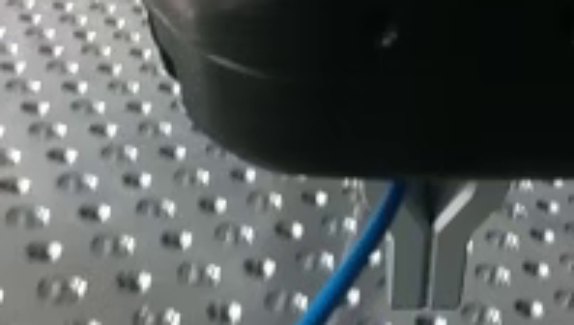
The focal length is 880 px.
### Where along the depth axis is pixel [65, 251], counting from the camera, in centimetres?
18.7

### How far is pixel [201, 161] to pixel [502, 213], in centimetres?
8.4

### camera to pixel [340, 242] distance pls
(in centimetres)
21.0

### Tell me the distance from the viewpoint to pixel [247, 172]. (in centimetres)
23.5

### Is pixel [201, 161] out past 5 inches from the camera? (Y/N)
Y

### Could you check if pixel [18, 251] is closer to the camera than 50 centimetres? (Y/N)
Y

